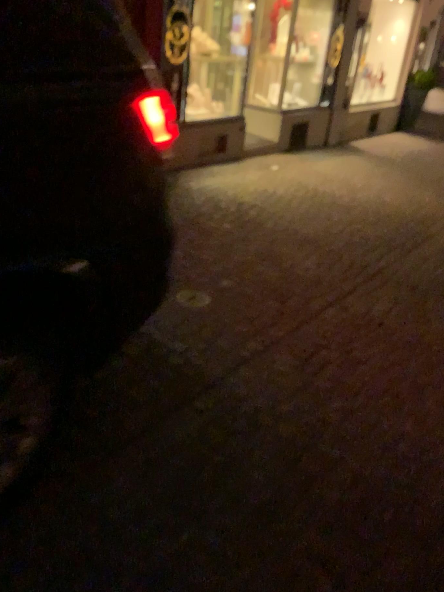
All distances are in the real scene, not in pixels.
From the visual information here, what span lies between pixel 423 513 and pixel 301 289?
193cm

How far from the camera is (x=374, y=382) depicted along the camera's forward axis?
250 cm

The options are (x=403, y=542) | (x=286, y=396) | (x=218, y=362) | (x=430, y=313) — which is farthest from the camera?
(x=430, y=313)

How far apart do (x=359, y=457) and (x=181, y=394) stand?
759 millimetres

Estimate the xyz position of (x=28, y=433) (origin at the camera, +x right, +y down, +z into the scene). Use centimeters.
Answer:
(-56, 39, 152)

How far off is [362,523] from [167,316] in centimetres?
151

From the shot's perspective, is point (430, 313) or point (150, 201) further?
point (430, 313)

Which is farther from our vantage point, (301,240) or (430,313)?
(301,240)

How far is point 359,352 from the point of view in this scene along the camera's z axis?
2776mm

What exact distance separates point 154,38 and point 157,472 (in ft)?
4.56

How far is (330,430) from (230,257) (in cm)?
188

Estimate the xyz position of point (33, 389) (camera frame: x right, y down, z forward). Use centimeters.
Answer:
(-53, 26, 148)

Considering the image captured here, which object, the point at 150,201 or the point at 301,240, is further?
the point at 301,240

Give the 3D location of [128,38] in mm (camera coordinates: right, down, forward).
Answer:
(-268, -736, 1503)

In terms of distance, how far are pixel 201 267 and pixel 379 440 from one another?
5.81 ft

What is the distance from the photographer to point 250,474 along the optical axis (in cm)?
181

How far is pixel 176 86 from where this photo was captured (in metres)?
1.70

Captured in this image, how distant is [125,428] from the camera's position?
1949mm

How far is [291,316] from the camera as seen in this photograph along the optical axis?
10.1 feet

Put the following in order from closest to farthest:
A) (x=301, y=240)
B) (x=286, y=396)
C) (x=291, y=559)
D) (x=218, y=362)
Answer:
(x=291, y=559)
(x=286, y=396)
(x=218, y=362)
(x=301, y=240)

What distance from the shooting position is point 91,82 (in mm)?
1367

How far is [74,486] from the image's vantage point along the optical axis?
5.49 ft

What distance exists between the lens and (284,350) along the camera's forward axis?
2.70 meters
